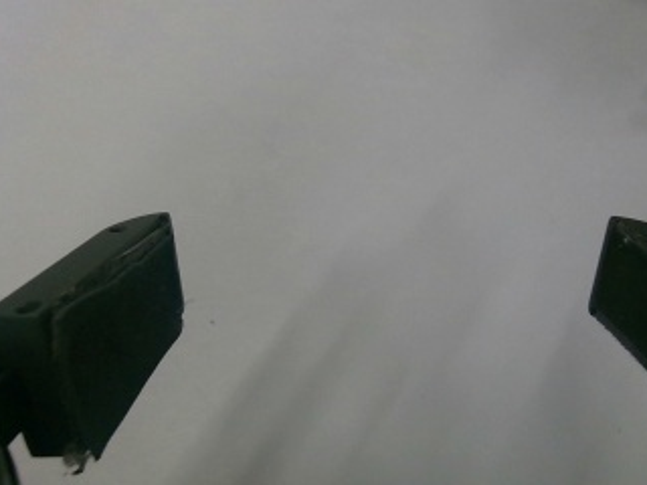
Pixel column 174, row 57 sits 20.2 cm from the camera.
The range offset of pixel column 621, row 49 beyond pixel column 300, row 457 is 5.4 cm.
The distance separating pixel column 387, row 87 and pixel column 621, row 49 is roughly 10.9 cm.
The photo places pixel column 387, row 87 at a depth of 18.8 cm.
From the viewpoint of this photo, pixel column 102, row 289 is 7.1 cm away.
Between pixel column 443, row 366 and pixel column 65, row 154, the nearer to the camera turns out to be pixel column 443, row 366.
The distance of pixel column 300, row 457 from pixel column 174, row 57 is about 17.4 cm.
